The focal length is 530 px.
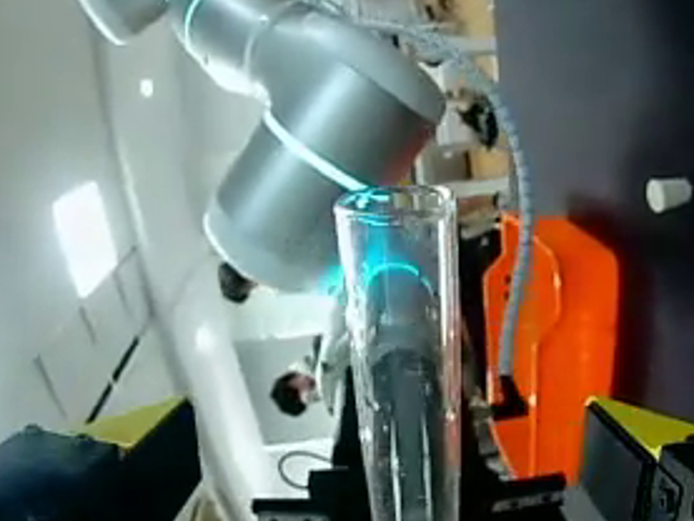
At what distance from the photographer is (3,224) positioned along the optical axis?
87.66 inches

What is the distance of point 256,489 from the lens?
550.6 centimetres

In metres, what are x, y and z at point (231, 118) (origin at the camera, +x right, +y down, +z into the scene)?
(-1.139, -1.363, 4.993)

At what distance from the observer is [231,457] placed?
488.6cm

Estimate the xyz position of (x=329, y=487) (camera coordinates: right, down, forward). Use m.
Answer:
(-0.009, 0.102, 0.223)

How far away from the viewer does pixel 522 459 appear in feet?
1.885

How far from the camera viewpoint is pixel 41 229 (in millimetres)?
2579

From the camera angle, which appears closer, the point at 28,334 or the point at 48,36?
the point at 28,334

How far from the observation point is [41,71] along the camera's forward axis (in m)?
2.632

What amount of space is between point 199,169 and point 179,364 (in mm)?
2018

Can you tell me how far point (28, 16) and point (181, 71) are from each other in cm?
241.9

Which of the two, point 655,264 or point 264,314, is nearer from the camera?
point 655,264

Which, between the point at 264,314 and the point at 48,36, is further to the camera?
the point at 264,314

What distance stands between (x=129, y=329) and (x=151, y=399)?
559 millimetres

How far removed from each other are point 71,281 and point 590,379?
9.900 ft

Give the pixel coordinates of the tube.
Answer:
(394, 412)

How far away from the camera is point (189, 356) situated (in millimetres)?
4396

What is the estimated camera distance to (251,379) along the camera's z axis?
6083 mm
